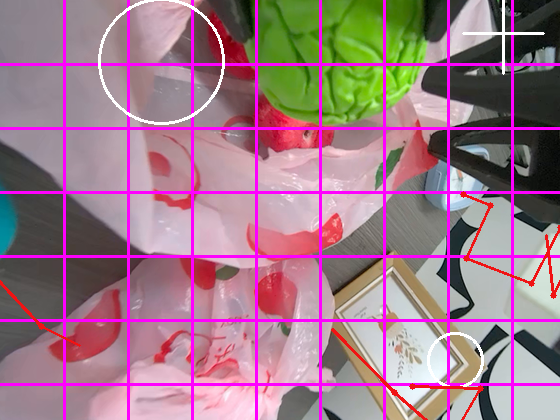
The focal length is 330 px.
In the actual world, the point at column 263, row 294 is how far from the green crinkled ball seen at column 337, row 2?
24.4 cm.
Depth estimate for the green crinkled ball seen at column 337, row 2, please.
7.0 cm.
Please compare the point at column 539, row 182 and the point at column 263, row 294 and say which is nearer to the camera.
The point at column 539, row 182.
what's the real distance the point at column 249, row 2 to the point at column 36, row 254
30.2 cm.
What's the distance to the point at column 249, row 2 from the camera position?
8.6 cm.
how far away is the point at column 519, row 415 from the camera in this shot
40.3 cm.
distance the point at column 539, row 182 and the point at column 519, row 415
42.0 cm.
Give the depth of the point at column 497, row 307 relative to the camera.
48.4 cm.
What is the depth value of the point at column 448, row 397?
37.3 cm.
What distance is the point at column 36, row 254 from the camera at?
30.6 cm.
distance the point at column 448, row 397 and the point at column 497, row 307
19.6 cm.
